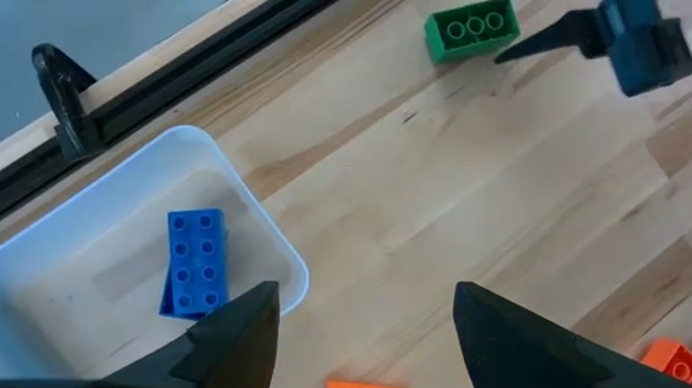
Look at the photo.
Which way, left or right in the image, would the green block @ (467, 30) be shoved if the blue block @ (197, 273) were pushed straight into it? Right.
From the camera's view, which of the two is not the leftmost: the green block @ (467, 30) or the blue block @ (197, 273)? The green block.
